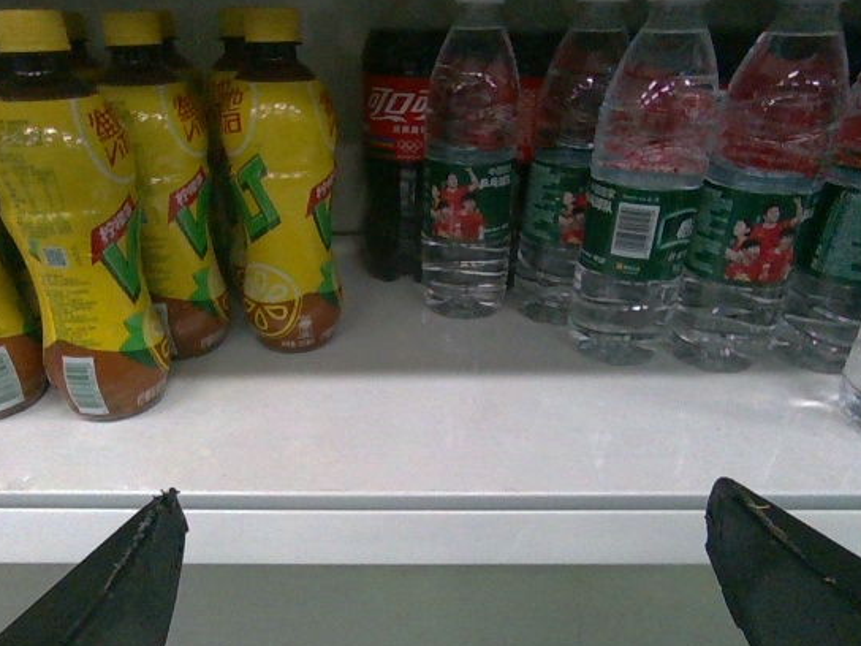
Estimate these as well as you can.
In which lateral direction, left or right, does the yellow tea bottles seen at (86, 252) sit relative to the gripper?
Left.
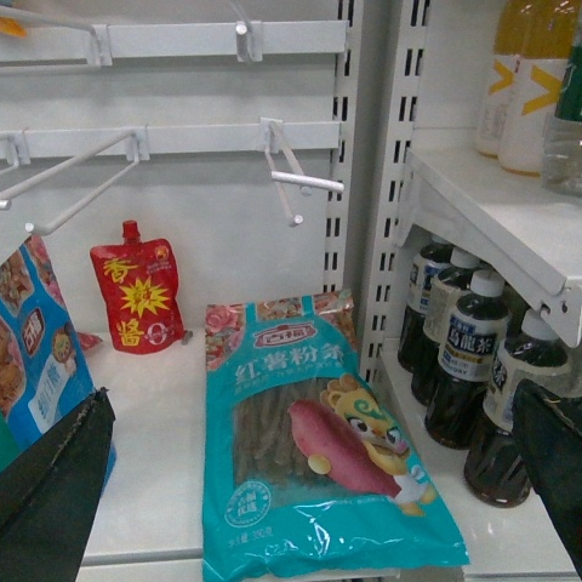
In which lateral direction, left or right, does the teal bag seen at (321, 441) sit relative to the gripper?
Right.
